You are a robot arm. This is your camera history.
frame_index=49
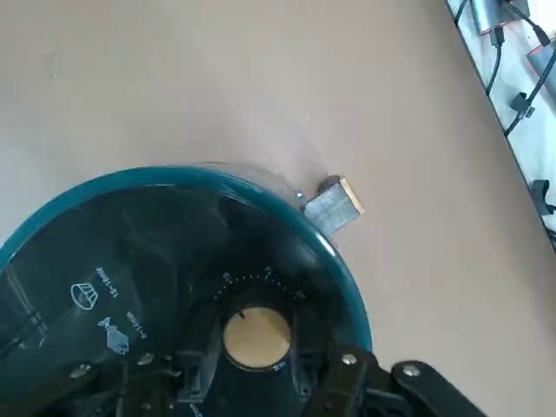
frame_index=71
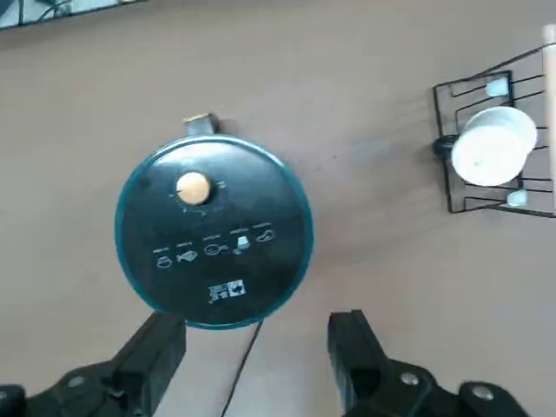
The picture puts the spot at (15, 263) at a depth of 63.0 cm.
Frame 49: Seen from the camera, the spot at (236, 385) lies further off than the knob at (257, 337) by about 2.3 cm.
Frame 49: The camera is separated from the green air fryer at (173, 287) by 16.8 cm.
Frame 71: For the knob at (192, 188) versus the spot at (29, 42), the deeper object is the spot at (29, 42).
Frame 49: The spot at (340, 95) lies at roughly 41.5 cm from the camera.
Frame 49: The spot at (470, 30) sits 41.1 cm from the camera.
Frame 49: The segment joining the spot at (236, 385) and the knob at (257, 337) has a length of 4.3 cm.
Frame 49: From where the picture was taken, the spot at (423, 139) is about 42.2 cm away.
